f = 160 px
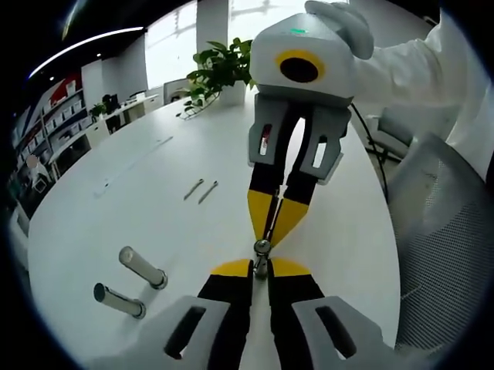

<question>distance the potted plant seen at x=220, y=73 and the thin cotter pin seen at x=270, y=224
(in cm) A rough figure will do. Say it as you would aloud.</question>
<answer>Seventy-three centimetres</answer>
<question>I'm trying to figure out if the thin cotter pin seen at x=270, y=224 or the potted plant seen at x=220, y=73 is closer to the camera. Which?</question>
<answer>The thin cotter pin</answer>
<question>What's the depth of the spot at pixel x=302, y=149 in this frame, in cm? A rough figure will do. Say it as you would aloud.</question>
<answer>Twelve centimetres</answer>
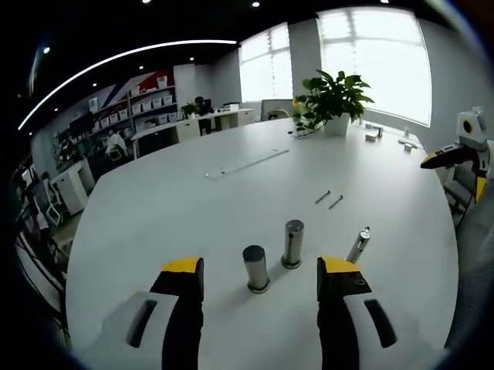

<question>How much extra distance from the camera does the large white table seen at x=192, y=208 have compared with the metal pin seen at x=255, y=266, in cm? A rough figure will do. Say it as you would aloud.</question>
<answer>Seventeen centimetres</answer>
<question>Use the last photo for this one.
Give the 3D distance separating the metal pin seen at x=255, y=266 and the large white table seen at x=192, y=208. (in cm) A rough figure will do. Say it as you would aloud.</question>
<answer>Twenty-one centimetres</answer>
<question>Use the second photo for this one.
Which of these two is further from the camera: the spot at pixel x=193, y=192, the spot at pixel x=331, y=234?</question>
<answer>The spot at pixel x=193, y=192</answer>
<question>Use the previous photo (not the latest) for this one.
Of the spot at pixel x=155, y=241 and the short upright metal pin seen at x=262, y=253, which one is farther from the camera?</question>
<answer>The spot at pixel x=155, y=241</answer>
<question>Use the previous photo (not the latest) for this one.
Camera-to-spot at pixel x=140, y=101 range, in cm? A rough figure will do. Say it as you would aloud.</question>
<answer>Two hundred eleven centimetres</answer>
